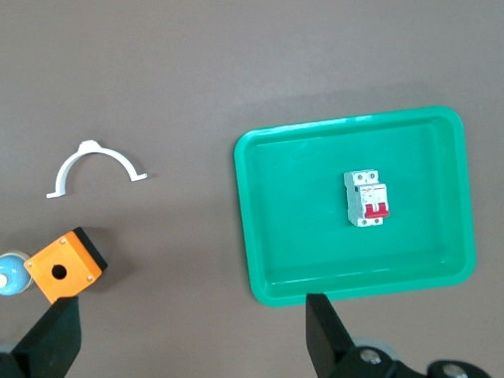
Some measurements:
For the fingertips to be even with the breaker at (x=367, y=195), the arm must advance 35 centimeters.
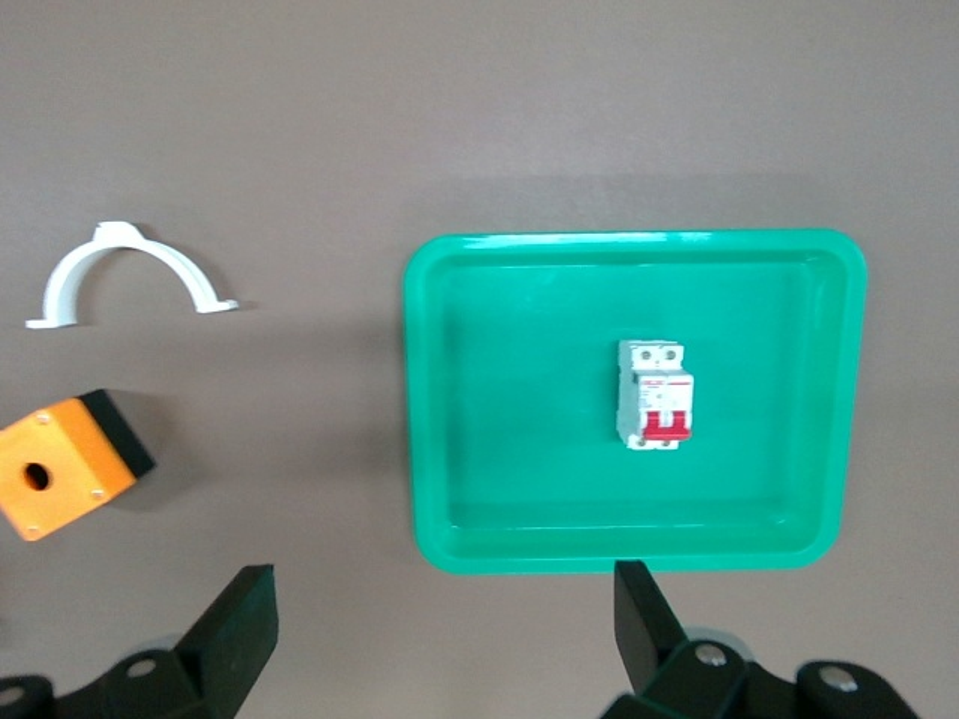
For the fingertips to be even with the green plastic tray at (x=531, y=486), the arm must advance 30 centimeters.
